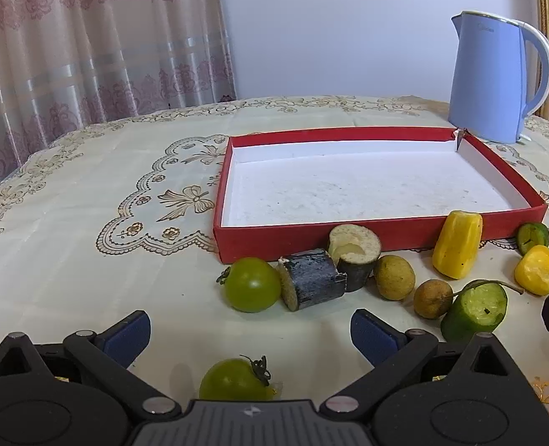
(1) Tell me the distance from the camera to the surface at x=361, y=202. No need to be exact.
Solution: 29 cm.
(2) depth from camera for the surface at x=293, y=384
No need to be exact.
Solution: 15 cm.
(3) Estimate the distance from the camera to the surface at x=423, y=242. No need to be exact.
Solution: 23 cm.
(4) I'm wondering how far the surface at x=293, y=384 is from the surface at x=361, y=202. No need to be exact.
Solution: 19 cm.
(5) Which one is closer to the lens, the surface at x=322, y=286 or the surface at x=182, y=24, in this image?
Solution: The surface at x=322, y=286.
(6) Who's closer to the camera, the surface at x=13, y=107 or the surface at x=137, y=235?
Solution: The surface at x=137, y=235.
